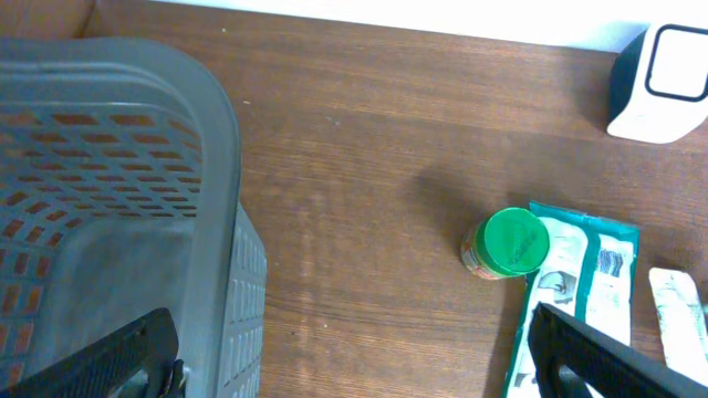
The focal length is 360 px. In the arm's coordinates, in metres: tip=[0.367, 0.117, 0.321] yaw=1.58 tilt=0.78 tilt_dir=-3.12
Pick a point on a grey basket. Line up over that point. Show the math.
Grey basket: pixel (128, 237)
Going straight down, the gripper lands at: (354, 320)
Offset right in the image: about -0.264 m
Offset up in the image: about 0.088 m
Image right, in the arm's axes = (cos(yaw), sin(yaw)) = (cos(1.58), sin(1.58)) = (-0.009, 1.000)
Image up, in the arm's axes = (-sin(yaw), cos(yaw)) = (-1.000, -0.009)
Move = offset right * image right + offset up * image up = -0.264 * (-0.009, 1.000) + 0.088 * (-1.000, -0.009) = (-0.086, -0.265) m
Goal = tip + move = (0.367, 0.117) + (-0.086, -0.265) = (0.281, -0.148) m
Distance to move = sqrt((-0.086)^2 + (-0.265)^2) = 0.279 m
Lined up before moving (within 0.02 m)? 0.279 >= 0.02, so no
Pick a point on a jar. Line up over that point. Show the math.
Jar: pixel (505, 248)
Going straight down, the gripper lands at: (354, 320)
Offset right in the image: about 0.148 m
Offset up in the image: about 0.070 m
Image right, in the arm's axes = (cos(yaw), sin(yaw)) = (cos(1.58), sin(1.58)) = (-0.009, 1.000)
Image up, in the arm's axes = (-sin(yaw), cos(yaw)) = (-1.000, -0.009)
Move = offset right * image right + offset up * image up = 0.148 * (-0.009, 1.000) + 0.070 * (-1.000, -0.009) = (-0.071, 0.147) m
Goal = tip + move = (0.367, 0.117) + (-0.071, 0.147) = (0.296, 0.264) m
Distance to move = sqrt((-0.071)^2 + 0.147^2) = 0.163 m
Lined up before moving (within 0.02 m)? 0.163 >= 0.02, so no
